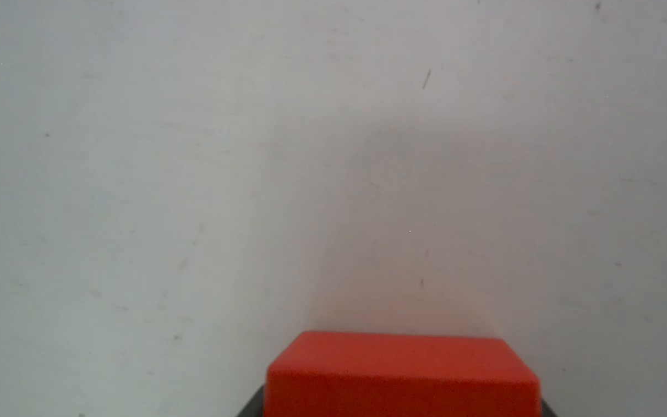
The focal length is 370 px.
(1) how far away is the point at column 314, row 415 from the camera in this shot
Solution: 8 cm.
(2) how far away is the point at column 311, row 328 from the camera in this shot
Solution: 11 cm.
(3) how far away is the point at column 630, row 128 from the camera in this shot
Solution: 10 cm.
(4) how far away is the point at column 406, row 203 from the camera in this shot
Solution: 11 cm.
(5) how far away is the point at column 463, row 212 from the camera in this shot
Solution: 11 cm.
